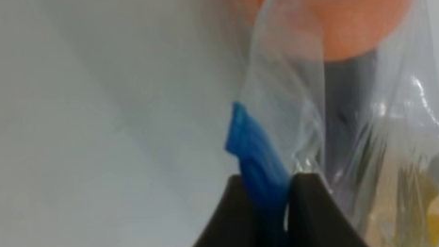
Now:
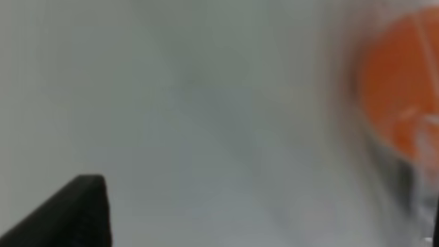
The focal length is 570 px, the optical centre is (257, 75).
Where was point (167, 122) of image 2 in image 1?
out of view
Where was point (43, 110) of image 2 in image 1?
out of view
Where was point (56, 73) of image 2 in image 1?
out of view
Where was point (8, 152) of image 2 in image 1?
out of view
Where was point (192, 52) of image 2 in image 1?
out of view
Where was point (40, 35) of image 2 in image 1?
out of view
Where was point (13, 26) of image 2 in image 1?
out of view
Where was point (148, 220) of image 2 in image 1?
out of view
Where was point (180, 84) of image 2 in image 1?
out of view
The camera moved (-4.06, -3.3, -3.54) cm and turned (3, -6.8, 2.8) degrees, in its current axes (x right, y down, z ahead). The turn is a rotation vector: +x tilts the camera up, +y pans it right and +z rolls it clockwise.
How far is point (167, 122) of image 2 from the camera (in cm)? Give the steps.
Match in image 1: out of view, so can't triangulate
Depth by eye ≈ 17.8 cm
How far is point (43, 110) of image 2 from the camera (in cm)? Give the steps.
Match in image 1: out of view, so can't triangulate
Depth by eye ≈ 15.3 cm
